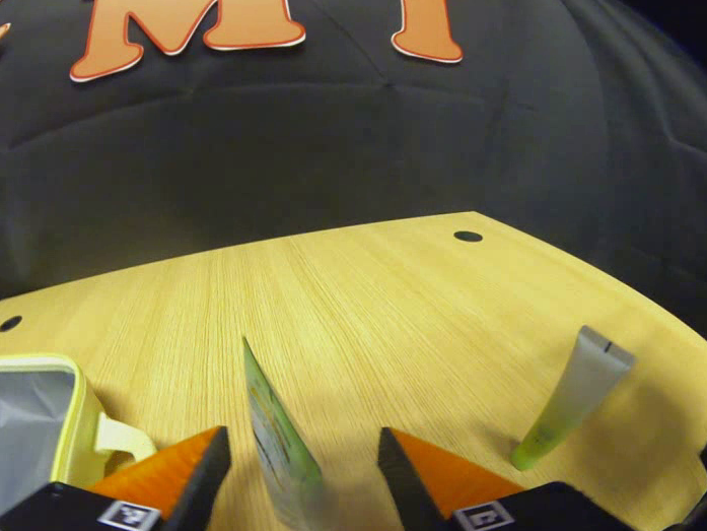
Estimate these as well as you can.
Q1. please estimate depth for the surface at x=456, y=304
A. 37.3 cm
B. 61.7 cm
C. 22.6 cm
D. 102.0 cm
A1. A

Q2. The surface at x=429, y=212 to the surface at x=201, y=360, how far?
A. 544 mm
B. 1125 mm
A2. A

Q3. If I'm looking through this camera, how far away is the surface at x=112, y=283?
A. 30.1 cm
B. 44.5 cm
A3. B

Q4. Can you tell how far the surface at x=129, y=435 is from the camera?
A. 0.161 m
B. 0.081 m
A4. A

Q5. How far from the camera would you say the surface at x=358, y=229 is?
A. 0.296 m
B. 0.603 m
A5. B

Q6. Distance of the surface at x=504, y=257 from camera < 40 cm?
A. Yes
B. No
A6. B

